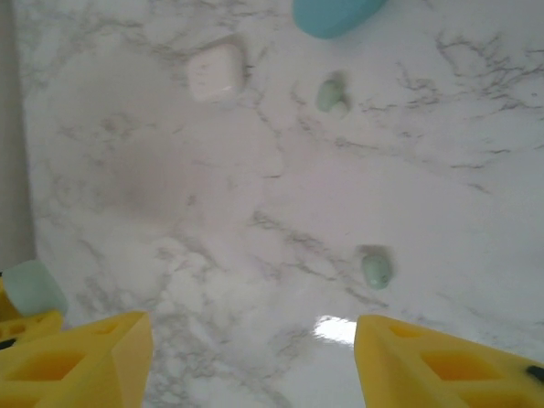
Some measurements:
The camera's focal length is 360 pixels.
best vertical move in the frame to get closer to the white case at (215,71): up
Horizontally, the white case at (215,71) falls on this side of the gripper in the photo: left
